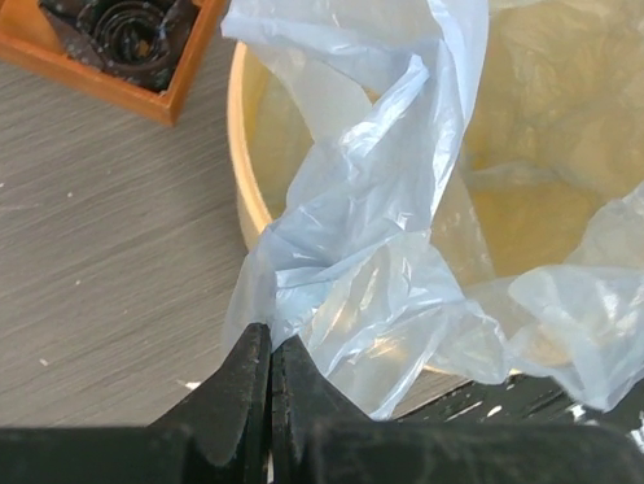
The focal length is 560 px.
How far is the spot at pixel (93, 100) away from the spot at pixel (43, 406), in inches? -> 10.1
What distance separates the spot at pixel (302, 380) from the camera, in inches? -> 4.0
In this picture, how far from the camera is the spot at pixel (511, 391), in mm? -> 505
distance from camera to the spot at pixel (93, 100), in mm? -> 467
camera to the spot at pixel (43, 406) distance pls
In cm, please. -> 42.8
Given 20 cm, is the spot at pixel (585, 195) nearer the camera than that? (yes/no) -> No
